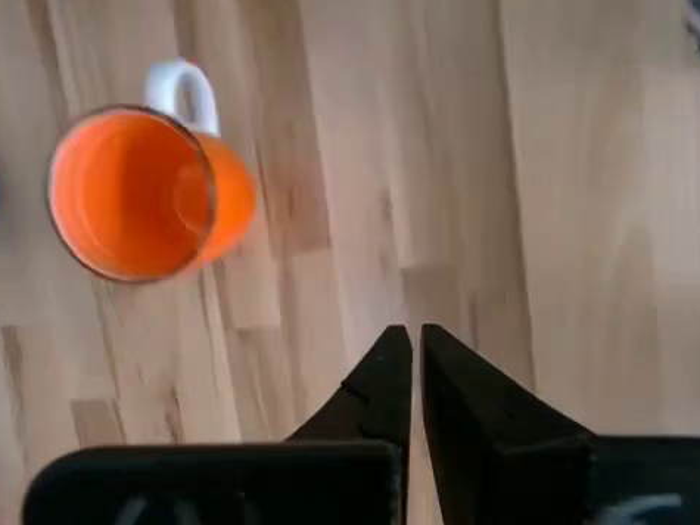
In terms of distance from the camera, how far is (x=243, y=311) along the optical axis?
34.6cm

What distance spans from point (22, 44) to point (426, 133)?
0.290m

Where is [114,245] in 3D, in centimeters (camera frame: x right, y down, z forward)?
(-12.4, -0.9, 25.9)

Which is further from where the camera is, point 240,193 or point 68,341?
point 68,341

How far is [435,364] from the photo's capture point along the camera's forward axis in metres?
0.083

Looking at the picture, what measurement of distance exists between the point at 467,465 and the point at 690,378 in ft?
0.882

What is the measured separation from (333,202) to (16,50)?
24.9 centimetres

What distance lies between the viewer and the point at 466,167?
0.312m

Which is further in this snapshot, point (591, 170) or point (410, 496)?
point (410, 496)

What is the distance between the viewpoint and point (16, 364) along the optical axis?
1.234 feet

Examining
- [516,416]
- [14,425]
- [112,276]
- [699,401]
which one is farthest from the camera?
[14,425]

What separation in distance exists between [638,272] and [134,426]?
36.4cm

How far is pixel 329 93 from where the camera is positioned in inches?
12.56

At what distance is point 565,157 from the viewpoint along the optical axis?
0.261 m

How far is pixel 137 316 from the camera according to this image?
1.173 ft

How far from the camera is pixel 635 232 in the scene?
260 mm

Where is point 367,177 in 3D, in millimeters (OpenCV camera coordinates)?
(13, -57, 322)

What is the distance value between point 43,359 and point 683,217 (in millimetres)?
445

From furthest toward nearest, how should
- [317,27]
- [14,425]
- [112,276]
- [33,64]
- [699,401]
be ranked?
[14,425], [33,64], [317,27], [699,401], [112,276]

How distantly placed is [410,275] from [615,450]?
29.1 centimetres

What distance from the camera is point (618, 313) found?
266 mm

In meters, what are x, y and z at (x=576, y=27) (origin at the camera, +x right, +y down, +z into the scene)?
(0.123, -0.127, 0.252)

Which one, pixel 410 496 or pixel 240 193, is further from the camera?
pixel 410 496
